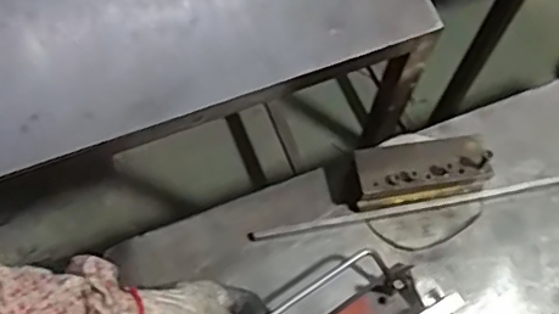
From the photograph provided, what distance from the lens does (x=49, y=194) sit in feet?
4.34

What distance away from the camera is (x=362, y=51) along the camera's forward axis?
0.55 m

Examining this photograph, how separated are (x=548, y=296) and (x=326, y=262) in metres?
0.20

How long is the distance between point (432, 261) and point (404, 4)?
0.23 meters

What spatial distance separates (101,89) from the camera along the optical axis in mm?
522

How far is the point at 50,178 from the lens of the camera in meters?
1.30

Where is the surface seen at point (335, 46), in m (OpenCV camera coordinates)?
(0.044, -0.086, 0.538)

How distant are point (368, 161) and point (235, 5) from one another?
0.17 m

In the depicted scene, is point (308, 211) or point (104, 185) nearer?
point (308, 211)

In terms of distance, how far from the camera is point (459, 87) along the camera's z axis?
38.26 inches

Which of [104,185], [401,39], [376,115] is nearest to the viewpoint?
[401,39]

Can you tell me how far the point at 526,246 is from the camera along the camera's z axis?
2.059 ft

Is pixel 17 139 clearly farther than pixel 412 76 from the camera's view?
No

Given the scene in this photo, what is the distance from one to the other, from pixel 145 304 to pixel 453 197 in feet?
1.01

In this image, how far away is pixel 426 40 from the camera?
57.1 cm

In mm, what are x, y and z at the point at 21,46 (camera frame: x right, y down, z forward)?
(-200, -85, 539)

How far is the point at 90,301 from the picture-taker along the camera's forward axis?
45.2 centimetres

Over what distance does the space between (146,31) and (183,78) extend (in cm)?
5.7

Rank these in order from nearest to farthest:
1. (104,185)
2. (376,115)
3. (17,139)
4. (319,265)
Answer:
(17,139)
(319,265)
(376,115)
(104,185)

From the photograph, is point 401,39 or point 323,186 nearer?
point 401,39

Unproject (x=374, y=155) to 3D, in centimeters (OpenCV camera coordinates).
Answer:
(8.4, -0.2, 60.6)

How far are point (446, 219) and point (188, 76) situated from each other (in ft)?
0.91

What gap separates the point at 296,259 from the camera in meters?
0.61
